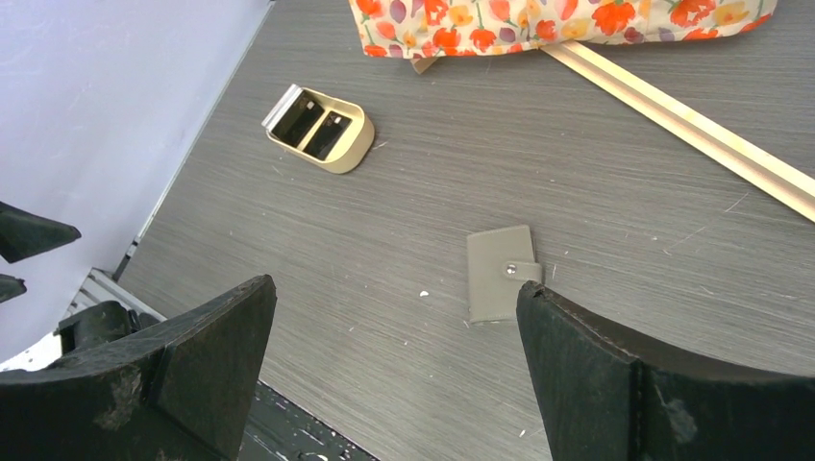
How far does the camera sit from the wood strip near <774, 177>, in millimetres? approx. 373 millimetres
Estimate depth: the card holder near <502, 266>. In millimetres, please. approx. 463 millimetres
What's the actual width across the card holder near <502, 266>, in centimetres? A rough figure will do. approx. 8 centimetres
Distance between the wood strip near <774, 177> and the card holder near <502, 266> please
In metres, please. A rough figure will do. approx. 0.26 metres
